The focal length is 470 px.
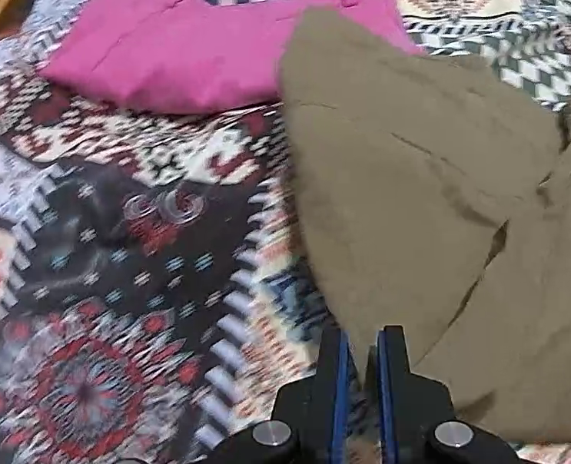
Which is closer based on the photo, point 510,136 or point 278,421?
point 278,421

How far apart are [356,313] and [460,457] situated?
0.072m

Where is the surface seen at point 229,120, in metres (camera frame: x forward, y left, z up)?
(0.263, 0.033, 0.062)

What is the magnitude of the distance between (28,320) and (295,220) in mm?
133

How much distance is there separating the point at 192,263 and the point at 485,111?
15.7cm

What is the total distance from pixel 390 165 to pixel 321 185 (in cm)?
2.8

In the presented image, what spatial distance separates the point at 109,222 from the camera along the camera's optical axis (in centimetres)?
23.3

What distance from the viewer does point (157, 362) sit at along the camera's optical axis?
18.7cm

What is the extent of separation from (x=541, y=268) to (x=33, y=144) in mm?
268

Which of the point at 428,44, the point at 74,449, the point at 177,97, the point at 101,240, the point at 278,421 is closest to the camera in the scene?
the point at 278,421

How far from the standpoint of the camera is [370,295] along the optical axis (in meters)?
0.143

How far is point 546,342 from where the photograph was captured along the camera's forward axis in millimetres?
130

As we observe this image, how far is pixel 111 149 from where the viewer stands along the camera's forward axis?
0.249m

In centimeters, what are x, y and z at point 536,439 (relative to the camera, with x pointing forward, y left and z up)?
(12.4, -7.7, -6.7)

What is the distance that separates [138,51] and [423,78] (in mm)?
192

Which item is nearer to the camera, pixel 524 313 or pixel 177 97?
pixel 524 313

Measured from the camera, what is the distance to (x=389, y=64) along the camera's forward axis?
0.201 metres

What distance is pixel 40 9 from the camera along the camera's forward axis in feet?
1.057

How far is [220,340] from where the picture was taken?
6.32 inches

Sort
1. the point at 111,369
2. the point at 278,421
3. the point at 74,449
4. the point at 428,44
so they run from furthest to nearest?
the point at 428,44
the point at 111,369
the point at 74,449
the point at 278,421

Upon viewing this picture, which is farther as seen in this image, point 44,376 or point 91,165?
point 91,165

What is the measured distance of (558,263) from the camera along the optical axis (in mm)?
146

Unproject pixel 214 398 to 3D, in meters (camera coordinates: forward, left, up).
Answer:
(0.148, 0.025, -0.054)
